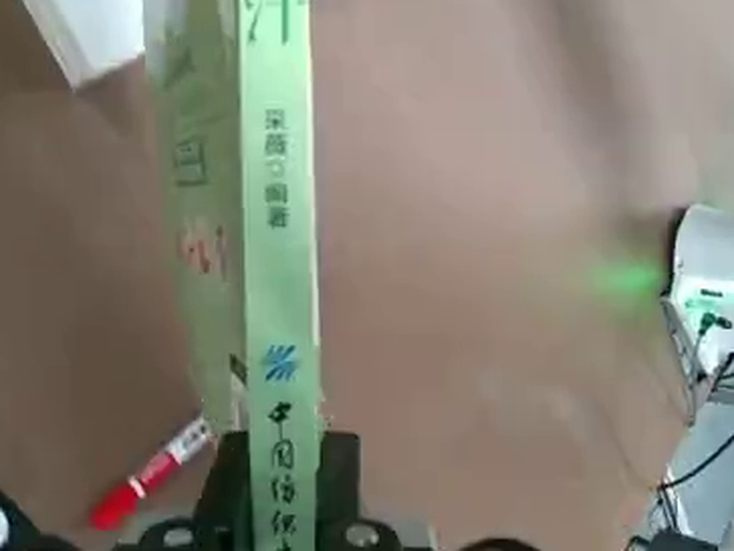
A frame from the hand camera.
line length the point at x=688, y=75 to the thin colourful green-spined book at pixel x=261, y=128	105.1 cm.
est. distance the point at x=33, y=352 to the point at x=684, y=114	88.4 cm.
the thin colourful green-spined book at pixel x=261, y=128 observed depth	12.4 cm.
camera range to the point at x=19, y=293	45.8 cm.
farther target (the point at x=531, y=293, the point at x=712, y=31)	The point at x=712, y=31.
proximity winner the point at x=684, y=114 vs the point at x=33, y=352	The point at x=33, y=352.
